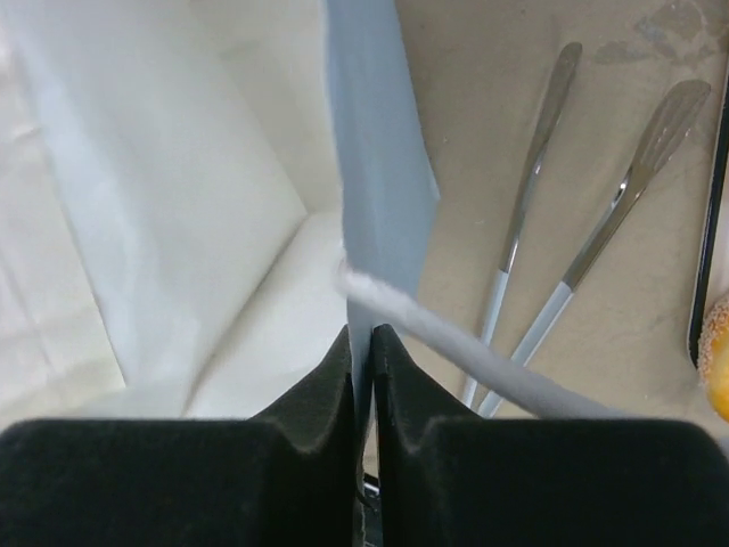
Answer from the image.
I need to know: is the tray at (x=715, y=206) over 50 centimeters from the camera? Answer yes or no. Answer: no
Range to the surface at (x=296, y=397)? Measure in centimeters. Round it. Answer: 9 centimeters
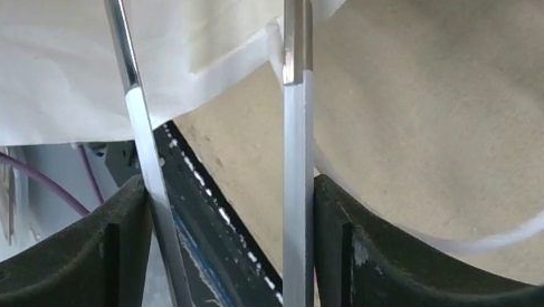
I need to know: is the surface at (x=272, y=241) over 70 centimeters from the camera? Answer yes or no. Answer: no
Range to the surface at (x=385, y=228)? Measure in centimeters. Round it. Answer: 10 centimeters
